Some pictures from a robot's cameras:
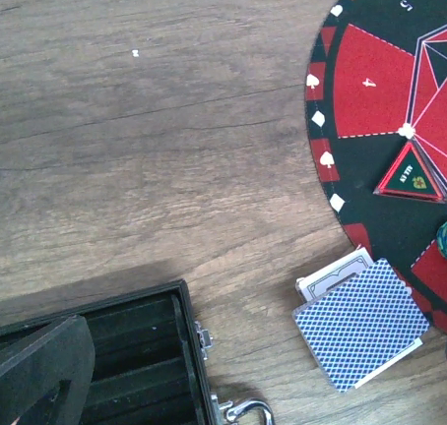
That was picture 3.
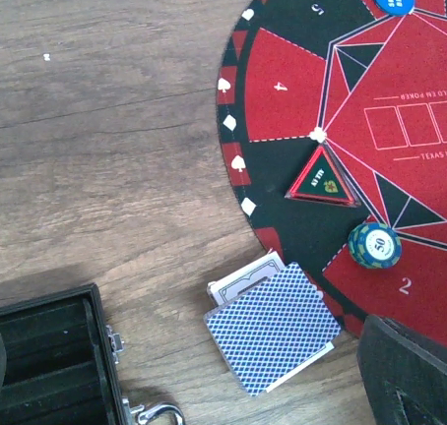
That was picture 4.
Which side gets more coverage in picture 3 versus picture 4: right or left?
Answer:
left
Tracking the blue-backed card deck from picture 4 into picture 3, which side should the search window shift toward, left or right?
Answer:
right
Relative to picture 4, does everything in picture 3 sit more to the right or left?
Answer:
right
